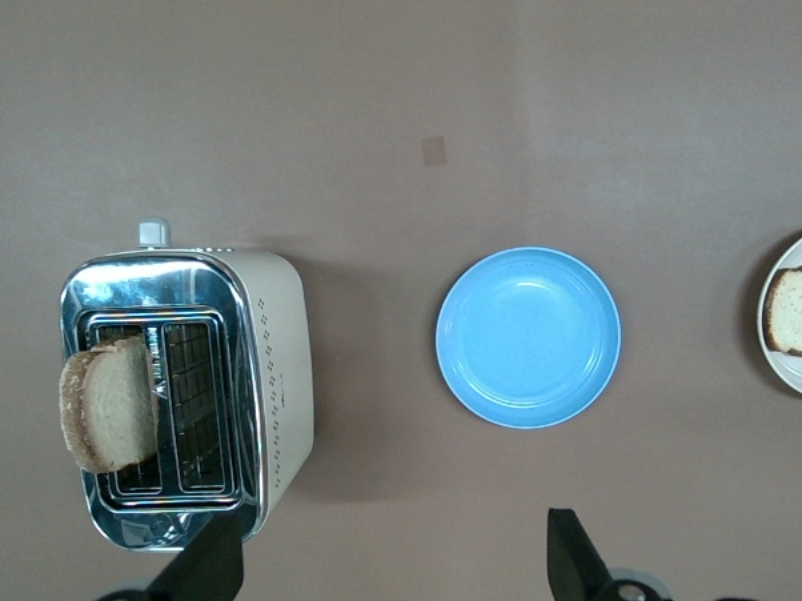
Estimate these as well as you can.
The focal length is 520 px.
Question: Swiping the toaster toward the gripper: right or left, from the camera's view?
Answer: right

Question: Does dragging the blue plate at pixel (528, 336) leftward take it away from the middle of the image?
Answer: no

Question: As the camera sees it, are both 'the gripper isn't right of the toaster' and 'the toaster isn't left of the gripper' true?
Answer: no

